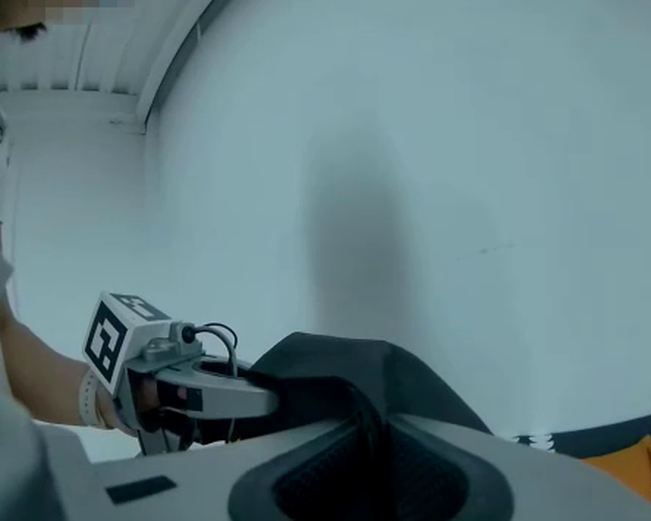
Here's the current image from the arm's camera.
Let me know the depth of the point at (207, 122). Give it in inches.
Approx. 32.9 inches.
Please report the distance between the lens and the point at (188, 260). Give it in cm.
Approx. 100.8 centimeters.
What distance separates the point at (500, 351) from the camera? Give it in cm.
Approx. 27.3 centimeters.
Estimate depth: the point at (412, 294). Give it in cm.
Approx. 37.7 centimeters.
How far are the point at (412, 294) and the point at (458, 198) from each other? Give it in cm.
Approx. 18.5 centimeters.
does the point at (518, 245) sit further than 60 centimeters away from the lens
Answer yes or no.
No.
